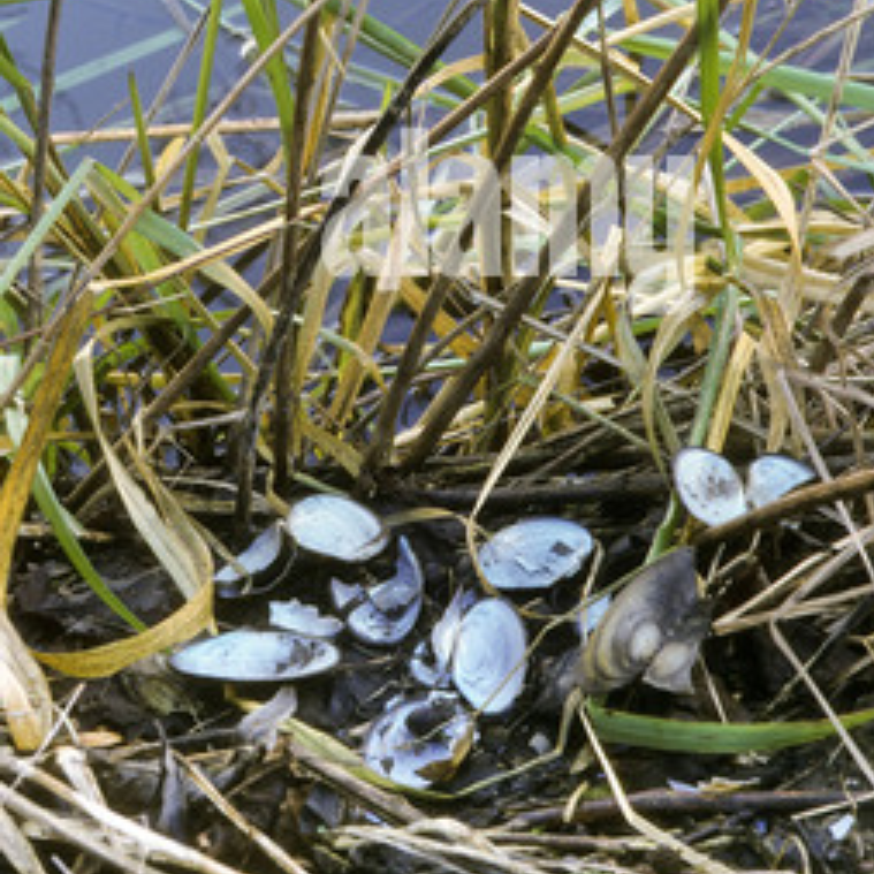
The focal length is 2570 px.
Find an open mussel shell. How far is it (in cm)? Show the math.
Location: (253, 658)
Opposite edges: (171, 658), (336, 654)
Span in the image = √((336 − 171)² + (658 − 654)²) = 165 px
True span ≈ 7.4 cm
Depth = focal length × true span / span in the image = 2570 × 7.4 / 165 = 115.3 cm
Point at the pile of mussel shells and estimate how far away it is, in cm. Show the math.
Location: (475, 616)
Opposite edges: (171, 658), (806, 478)
Span in the image = √((806 − 171)² + (658 − 478)²) = 660 px
True span ≈ 29.6 cm
Depth = focal length × true span / span in the image = 2570 × 29.6 / 660 = 115.3 cm
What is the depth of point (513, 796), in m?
1.11
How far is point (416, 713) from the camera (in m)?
1.14
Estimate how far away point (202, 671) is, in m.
1.14
